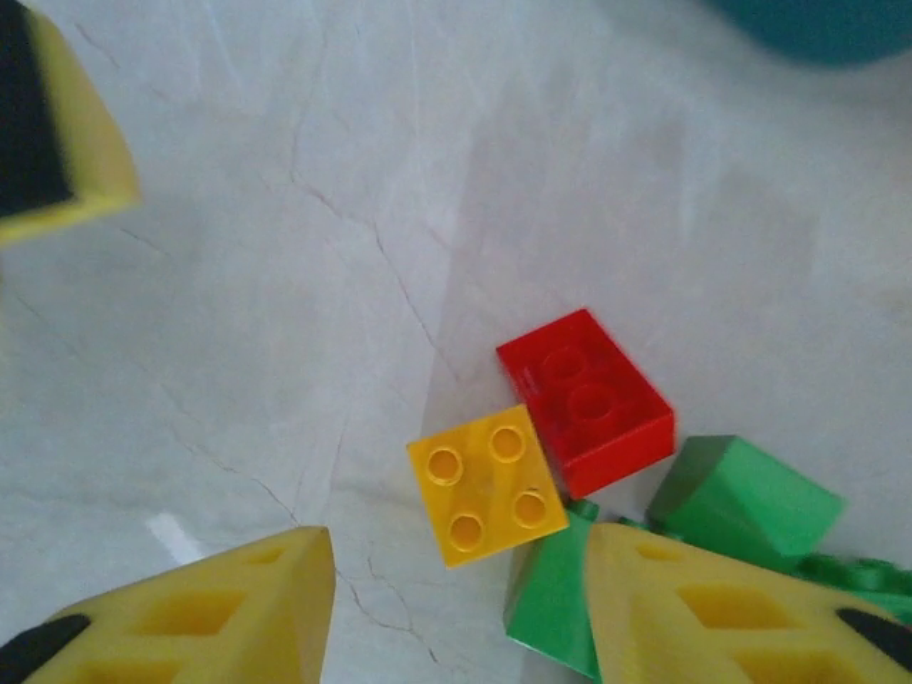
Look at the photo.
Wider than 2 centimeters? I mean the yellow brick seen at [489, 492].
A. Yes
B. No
A
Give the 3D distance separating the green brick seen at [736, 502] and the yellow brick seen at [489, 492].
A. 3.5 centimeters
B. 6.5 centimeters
B
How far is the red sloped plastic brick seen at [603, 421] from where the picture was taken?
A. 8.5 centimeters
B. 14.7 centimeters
B
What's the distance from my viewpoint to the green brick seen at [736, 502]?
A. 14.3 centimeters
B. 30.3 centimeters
A
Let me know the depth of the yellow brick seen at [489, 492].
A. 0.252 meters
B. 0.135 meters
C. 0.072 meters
B
